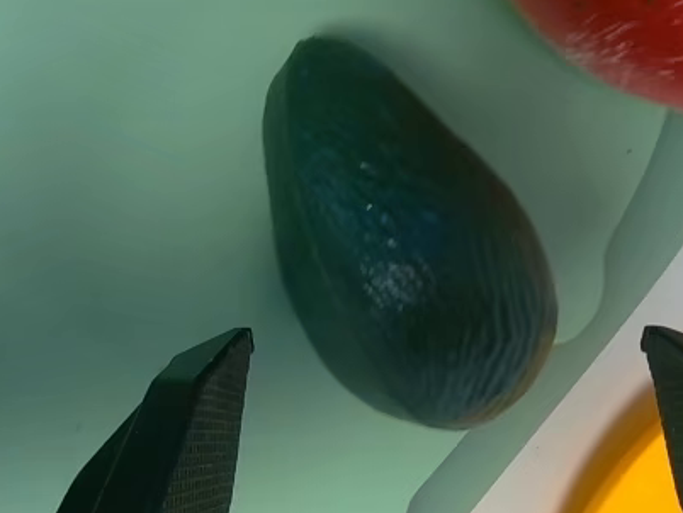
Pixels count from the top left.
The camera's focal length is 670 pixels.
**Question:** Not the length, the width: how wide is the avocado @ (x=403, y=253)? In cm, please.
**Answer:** I'd say 6.2 cm.

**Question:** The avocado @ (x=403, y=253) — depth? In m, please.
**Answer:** That's 0.148 m.

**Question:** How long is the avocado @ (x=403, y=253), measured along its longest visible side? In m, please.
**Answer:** That's around 0.091 m.

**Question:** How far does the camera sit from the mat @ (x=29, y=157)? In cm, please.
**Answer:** 14.9 cm.

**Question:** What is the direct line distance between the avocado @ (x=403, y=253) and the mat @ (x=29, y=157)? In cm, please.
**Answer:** Roughly 8.6 cm.

